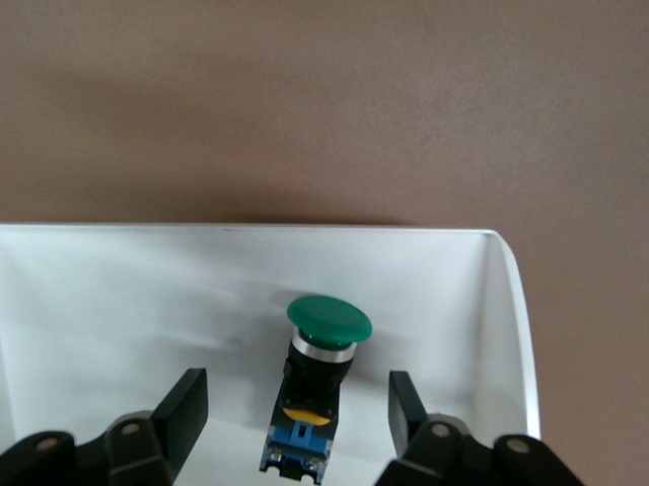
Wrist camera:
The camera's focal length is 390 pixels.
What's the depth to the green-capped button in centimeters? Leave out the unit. 17.1
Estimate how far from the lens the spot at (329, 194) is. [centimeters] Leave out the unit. 25.9
